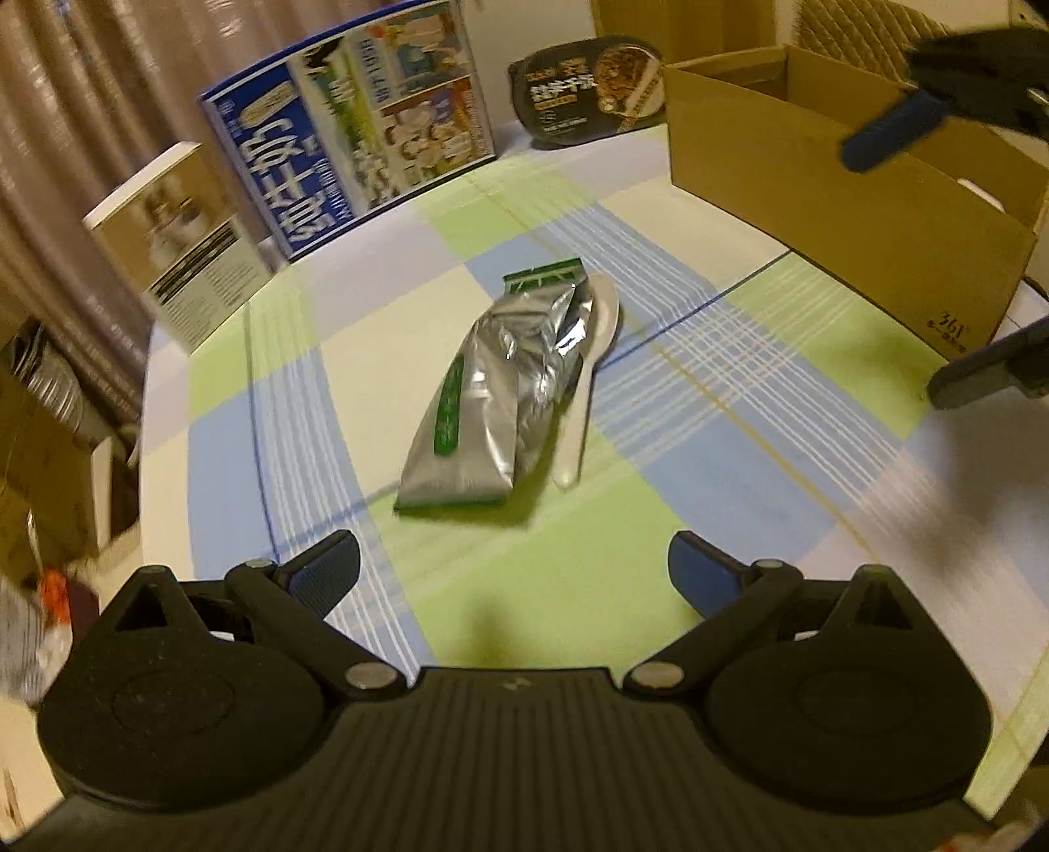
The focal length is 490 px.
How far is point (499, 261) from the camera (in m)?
0.414
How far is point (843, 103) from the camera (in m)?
0.363
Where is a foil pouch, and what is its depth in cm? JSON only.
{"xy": [482, 433], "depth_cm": 26.3}
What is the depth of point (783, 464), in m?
0.255
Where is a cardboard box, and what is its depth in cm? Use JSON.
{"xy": [759, 122], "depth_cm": 29.6}
